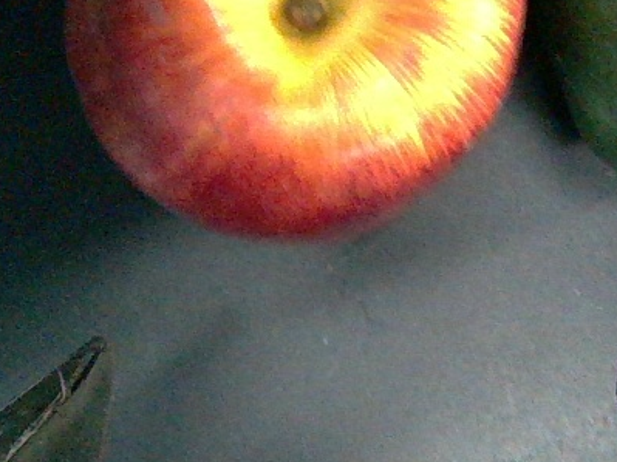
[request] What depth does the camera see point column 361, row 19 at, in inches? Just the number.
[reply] 3.5
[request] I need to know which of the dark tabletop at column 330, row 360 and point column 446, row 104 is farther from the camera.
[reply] dark tabletop at column 330, row 360
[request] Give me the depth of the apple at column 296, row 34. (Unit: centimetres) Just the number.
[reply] 8.9
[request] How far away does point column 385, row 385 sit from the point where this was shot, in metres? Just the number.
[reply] 0.160
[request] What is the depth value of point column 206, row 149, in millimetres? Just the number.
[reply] 90
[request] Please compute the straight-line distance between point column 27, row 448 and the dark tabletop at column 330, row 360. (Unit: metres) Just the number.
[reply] 0.094
